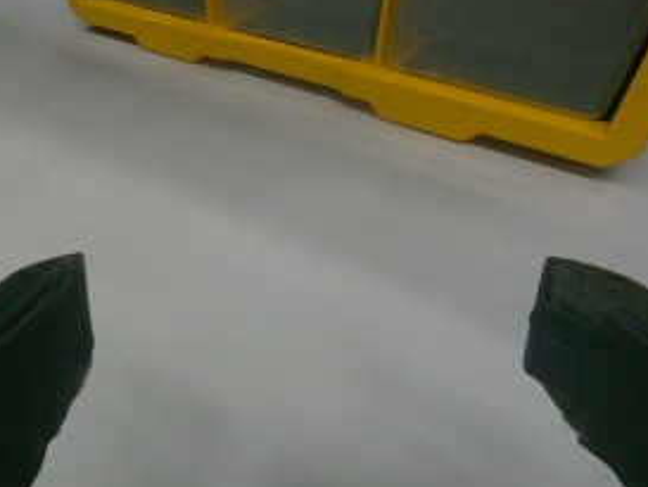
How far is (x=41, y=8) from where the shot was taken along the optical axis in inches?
16.74

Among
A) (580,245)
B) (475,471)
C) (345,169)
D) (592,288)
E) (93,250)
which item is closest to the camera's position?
(592,288)

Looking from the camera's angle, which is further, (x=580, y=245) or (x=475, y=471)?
(x=580, y=245)

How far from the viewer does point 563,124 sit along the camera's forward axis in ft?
0.877

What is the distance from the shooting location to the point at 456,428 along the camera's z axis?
6.57 inches

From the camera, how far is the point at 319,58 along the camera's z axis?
314mm

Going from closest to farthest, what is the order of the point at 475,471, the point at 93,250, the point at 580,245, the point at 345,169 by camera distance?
the point at 475,471, the point at 93,250, the point at 580,245, the point at 345,169

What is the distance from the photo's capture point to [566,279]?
3.49 inches

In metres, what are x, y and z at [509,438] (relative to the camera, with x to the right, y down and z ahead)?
(0.057, 0.060, 0.167)

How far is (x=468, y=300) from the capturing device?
20.8cm

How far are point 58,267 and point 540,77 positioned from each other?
0.840 ft

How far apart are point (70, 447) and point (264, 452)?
60 mm

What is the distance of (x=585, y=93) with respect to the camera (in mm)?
264

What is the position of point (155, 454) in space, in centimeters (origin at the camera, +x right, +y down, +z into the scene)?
(-5.1, 6.4, 15.0)

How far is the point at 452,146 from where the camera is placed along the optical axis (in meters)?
0.292

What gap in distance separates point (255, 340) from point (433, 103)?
0.172 m

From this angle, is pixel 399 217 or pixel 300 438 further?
pixel 399 217

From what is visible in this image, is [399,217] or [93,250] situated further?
[399,217]

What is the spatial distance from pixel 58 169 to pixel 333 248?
150 millimetres

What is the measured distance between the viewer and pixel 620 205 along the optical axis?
0.852 ft

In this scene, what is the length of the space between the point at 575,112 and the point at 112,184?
230 mm

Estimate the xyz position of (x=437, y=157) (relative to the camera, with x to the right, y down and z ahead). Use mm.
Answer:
(58, -45, 282)

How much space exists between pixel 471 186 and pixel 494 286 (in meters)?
0.068
